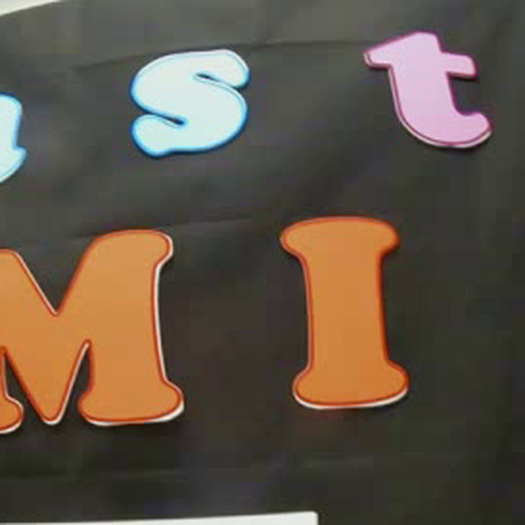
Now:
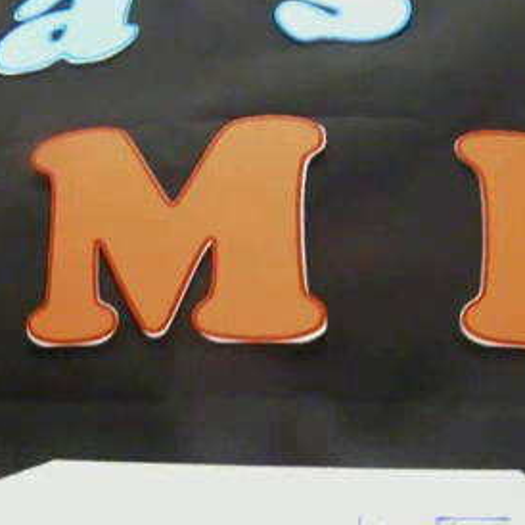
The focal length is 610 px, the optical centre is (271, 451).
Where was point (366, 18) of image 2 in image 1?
[208, 126]
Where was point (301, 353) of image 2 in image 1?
[166, 429]
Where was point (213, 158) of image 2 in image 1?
[85, 272]
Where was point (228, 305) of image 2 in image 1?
[105, 395]
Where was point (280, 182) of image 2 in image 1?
[138, 289]
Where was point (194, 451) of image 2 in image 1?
[89, 511]
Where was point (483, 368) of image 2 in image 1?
[318, 428]
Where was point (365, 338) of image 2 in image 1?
[216, 411]
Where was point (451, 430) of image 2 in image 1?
[293, 480]
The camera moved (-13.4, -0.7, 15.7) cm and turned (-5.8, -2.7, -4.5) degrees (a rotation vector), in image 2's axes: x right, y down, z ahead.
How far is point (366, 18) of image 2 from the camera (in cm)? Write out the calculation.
Match in image 1: (208, 126)
Lens distortion: too large to triangulate
Depth by eye ~ 59.2 cm
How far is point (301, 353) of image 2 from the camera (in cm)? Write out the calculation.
Match in image 1: (166, 429)
Lens distortion: too large to triangulate
Depth by eye ~ 66.8 cm
